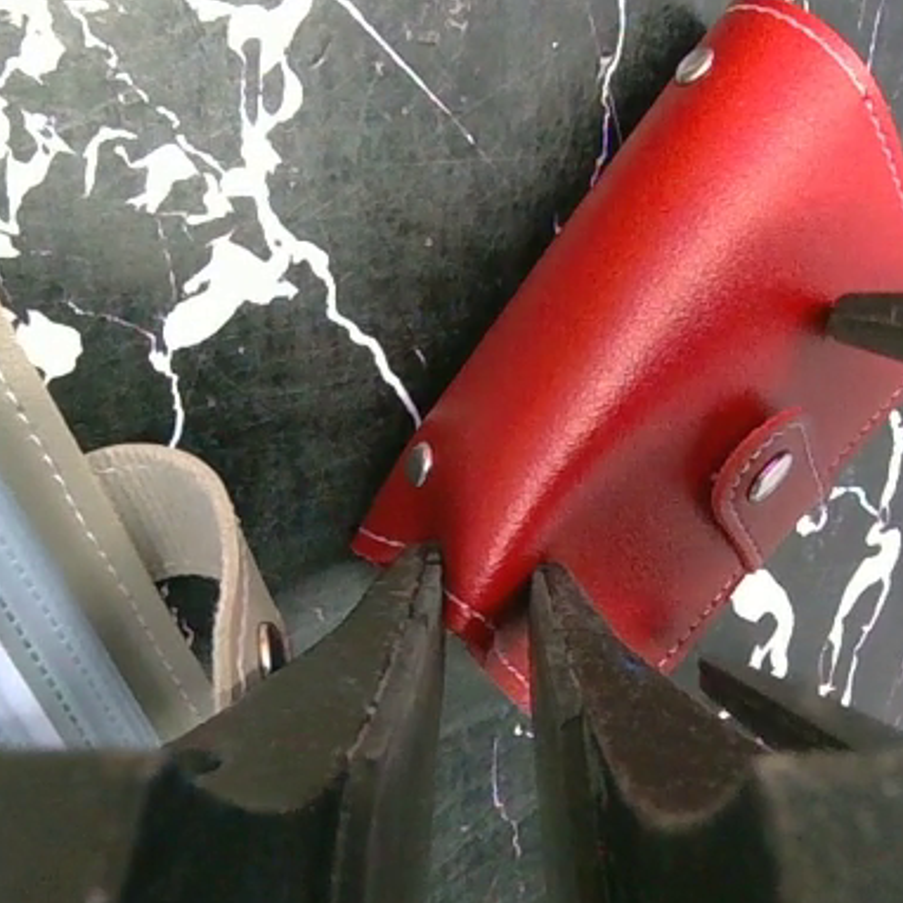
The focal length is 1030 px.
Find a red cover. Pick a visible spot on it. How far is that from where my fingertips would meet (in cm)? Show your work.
Where the fingertips would meet: pixel (482, 580), depth ≈ 14.9 cm
Red cover: pixel (653, 377), depth ≈ 14.4 cm
Ahead = object depth - fingertip depth = 14.4 - 14.9 = -0.5 cm
Right of the fingertips ≈ 2.4 cm
Down from the fingertips ≈ -2.9 cm
Straight-line distance = √(ahead² + right² + down²) = √((-0.5)² + 2.4² + (-2.9)²) = 3.8 cm
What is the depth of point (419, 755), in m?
0.103
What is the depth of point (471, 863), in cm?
20.6
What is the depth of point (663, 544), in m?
0.158
